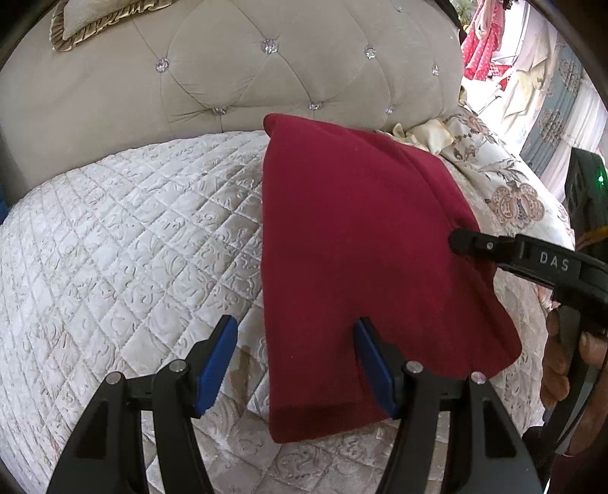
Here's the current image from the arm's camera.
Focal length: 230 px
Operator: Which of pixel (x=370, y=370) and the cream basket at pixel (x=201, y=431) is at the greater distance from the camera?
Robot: This photo doesn't show any cream basket.
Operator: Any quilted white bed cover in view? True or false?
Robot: True.
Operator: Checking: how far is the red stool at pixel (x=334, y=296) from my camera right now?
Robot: There isn't a red stool in this view.
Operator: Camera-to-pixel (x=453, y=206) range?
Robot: Seen from the camera, pixel (x=453, y=206) lies at a depth of 16.9 cm.
